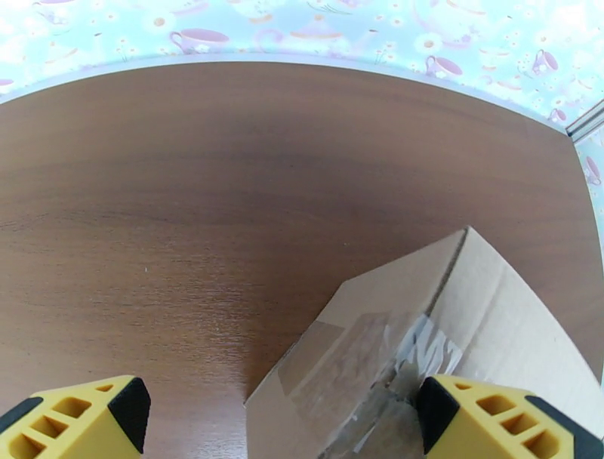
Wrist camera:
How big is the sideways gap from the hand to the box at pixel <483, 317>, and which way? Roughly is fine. Right by 7 cm
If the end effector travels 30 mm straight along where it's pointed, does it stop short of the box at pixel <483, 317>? No
